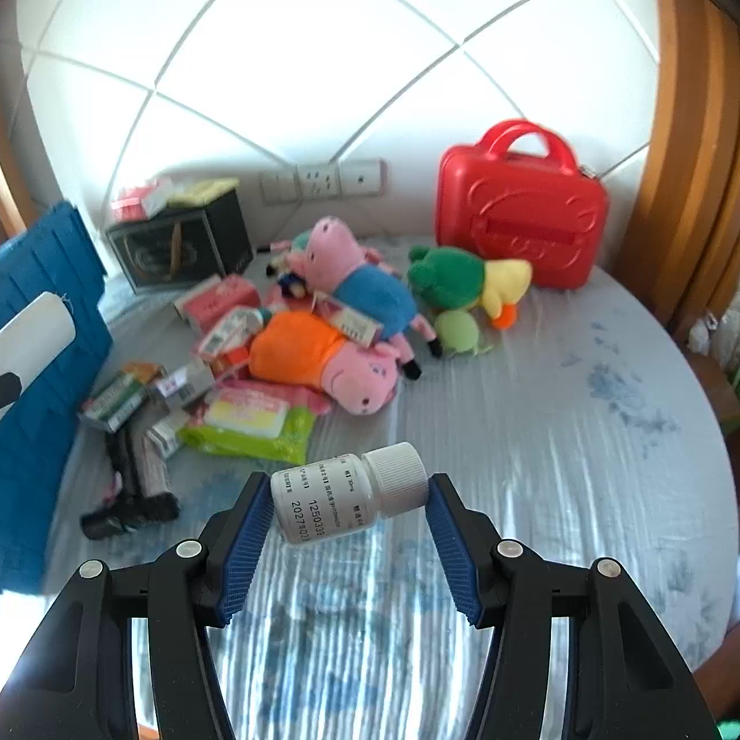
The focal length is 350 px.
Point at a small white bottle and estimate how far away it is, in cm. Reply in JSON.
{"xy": [336, 497], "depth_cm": 10.4}
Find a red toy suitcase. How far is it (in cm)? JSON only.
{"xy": [504, 204], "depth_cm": 44.0}
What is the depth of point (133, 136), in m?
0.483
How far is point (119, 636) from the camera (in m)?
0.051
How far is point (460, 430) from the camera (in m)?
0.396
